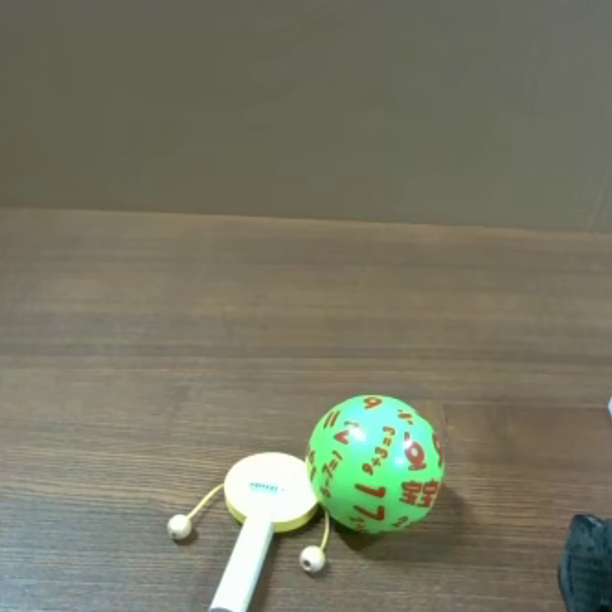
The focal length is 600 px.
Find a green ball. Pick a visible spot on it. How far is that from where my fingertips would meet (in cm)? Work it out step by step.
Where the fingertips would meet: pixel (272, 543), depth ≈ 9.5 cm
Green ball: pixel (374, 451), depth ≈ 26.3 cm
Forward = object depth − fingertip depth = 26.3 − 9.5 = 16.8 cm
Right of the fingertips ≈ 4.3 cm
Down from the fingertips ≈ 1.9 cm
Distance = √(forward² + right² + down²) = √(16.8² + 4.3² + 1.9²) = 17.4 cm
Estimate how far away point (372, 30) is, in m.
0.522
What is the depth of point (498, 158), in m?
0.577
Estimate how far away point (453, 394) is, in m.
0.393
